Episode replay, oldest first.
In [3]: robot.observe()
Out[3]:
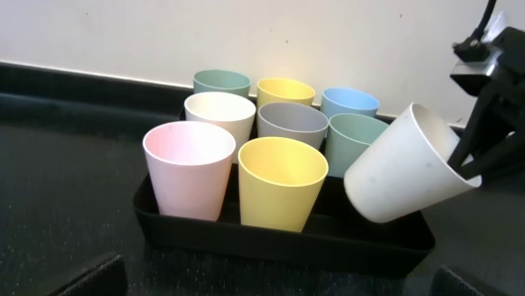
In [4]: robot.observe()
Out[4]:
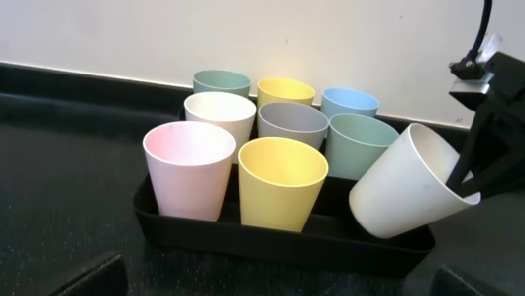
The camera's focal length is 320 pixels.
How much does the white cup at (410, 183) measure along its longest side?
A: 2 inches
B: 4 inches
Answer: B
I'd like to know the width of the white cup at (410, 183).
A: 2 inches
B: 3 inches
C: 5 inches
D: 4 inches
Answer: B
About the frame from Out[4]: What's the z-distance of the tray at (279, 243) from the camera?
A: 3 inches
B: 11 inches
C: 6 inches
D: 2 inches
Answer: B
